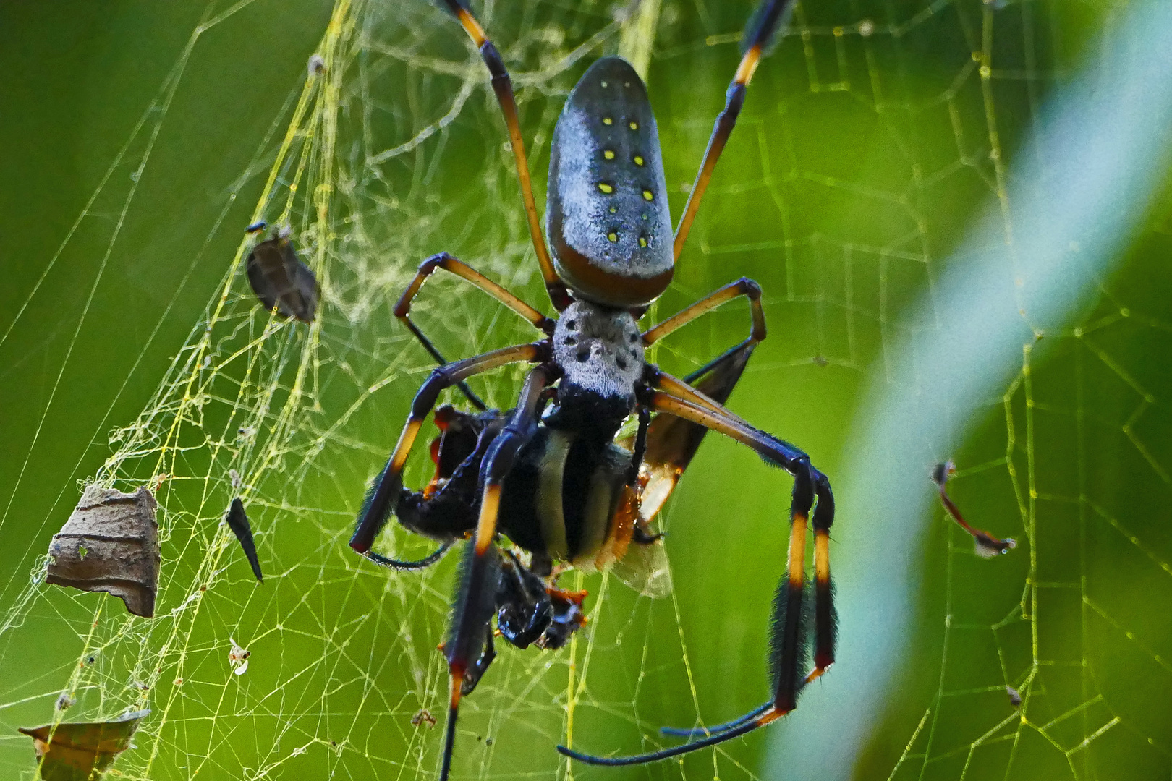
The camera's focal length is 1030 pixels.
Q1. Please identify which of the dried leaf fragment located at (111, 548) and the spot at pixel (287, 149) is nearest the camera.
A1. It looks like the dried leaf fragment located at (111, 548) is nearer.

Q2. distance camera the spot at pixel (981, 575)
A2. Looks like 12.4cm.

Q3. Estimate the true distance between the dried leaf fragment located at (111, 548) and the spot at pixel (981, 575).
A3. Roughly 9.6cm.

Q4. What's the z-distance of the spot at pixel (848, 356) from the camera?
A4. The camera is 13.3cm from the spot at pixel (848, 356).

